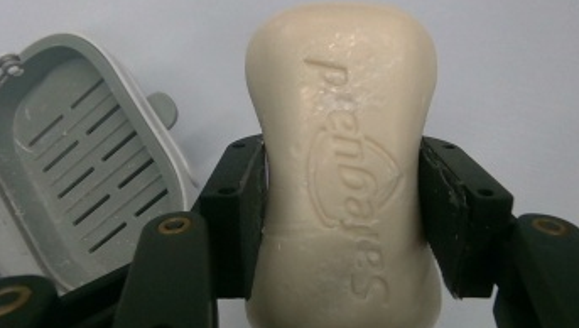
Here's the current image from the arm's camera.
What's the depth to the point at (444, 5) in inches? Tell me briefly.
9.2 inches from the camera.
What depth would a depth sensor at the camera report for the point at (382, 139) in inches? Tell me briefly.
It's roughly 3.2 inches from the lens.
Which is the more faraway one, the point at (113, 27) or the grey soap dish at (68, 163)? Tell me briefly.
The point at (113, 27), by depth.
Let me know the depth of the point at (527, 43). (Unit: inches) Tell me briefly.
Depth: 8.8 inches.
